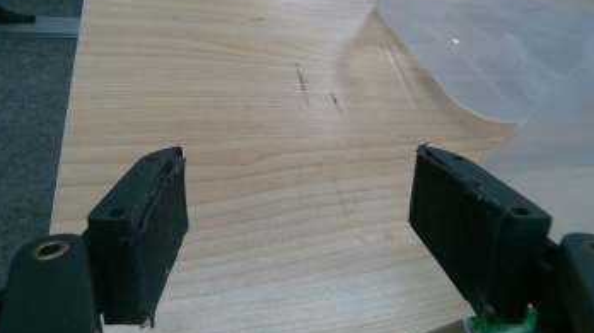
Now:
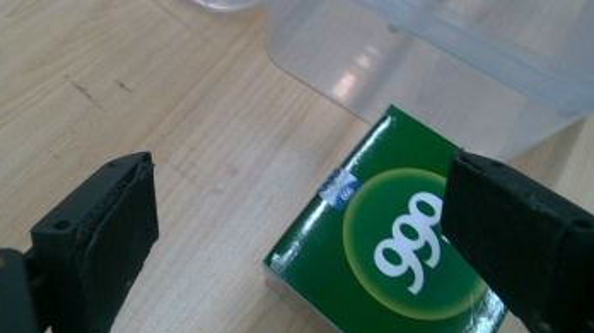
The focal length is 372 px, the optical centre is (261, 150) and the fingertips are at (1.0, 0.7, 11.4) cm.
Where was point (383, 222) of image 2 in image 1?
out of view
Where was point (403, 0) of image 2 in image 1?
out of view
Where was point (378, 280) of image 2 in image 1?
out of view
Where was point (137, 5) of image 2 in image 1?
[383, 60]
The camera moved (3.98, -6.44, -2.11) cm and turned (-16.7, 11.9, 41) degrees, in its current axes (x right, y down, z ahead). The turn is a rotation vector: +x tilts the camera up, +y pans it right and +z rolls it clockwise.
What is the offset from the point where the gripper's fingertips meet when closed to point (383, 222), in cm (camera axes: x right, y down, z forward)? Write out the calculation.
Same point in image 1: out of view, so can't triangulate
Estimated depth: about 13.8 cm
Right of the camera = (x - centre x) * depth / focal length = (383 - 261) * 13.8 / 372 = 4.5 cm
Down from the camera = (y - centre y) * depth / focal length = (222 - 150) * 13.8 / 372 = 2.7 cm
From the fingertips = (right, down, depth) - fingertips = (4.5, 2.7, 13.8) - (1.0, 0.7, 11.4) = (3.5, 2.0, 2.4) cm
Would closing now pinch that exact spot? no
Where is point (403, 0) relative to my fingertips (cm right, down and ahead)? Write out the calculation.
Same point in image 1: out of view, so can't triangulate
Estimated depth: about 15.8 cm
Right of the camera = (x - centre x) * depth / focal length = (403 - 261) * 15.8 / 372 = 6.0 cm
Down from the camera = (y - centre y) * depth / focal length = (0 - 150) * 15.8 / 372 = -6.4 cm
From the fingertips = (right, down, depth) - fingertips = (6.0, -6.4, 15.8) - (1.0, 0.7, 11.4) = (5.0, -7.1, 4.4) cm
Would closing now pinch that exact spot? no
